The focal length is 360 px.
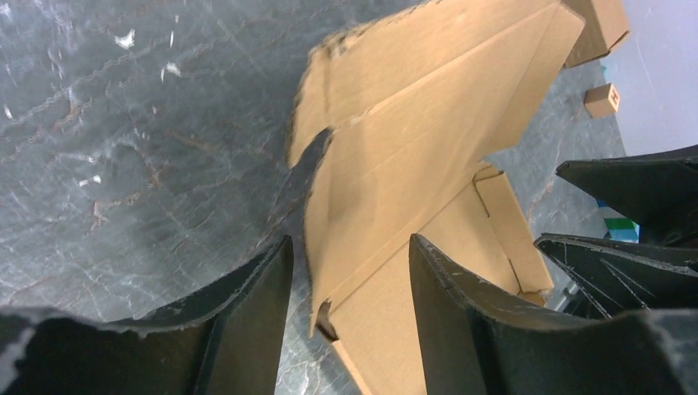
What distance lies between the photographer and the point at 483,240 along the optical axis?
1.109 feet

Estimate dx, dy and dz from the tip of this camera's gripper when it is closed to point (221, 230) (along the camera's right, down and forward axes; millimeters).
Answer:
(-75, 0, 57)

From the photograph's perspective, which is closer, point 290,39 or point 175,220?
point 175,220

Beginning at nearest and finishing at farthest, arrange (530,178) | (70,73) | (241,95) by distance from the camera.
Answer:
(70,73) → (241,95) → (530,178)

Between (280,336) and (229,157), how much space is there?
4.99 inches

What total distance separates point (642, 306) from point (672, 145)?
468 mm

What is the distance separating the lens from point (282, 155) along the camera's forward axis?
23.1cm

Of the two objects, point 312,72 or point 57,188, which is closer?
point 312,72

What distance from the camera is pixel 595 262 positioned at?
216mm

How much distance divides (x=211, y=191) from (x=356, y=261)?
0.095 m

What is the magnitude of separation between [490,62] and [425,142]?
5.2 centimetres

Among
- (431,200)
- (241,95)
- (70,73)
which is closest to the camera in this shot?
(70,73)

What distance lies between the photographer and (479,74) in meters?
0.179

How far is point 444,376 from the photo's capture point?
0.093 metres

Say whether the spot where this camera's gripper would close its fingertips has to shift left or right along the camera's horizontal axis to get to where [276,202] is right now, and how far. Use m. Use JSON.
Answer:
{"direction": "left", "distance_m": 0.047}

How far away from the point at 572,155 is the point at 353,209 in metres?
0.406

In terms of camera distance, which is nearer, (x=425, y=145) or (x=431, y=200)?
(x=425, y=145)

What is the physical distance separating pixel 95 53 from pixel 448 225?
10.63 inches

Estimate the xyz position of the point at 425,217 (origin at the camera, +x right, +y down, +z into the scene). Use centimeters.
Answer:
(5.6, 1.5, 28.2)

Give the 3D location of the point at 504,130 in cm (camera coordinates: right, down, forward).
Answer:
(11.8, -5.4, 27.8)

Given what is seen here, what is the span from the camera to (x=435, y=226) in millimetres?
302

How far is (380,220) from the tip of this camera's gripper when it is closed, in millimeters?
58

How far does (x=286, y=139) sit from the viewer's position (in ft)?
0.766

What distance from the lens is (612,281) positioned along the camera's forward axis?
0.709ft

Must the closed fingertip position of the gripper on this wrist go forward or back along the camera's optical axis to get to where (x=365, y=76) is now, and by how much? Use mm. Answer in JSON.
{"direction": "back", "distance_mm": 39}

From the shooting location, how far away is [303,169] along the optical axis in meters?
0.239

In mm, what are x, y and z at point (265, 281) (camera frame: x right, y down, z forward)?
(-25, 23, 101)
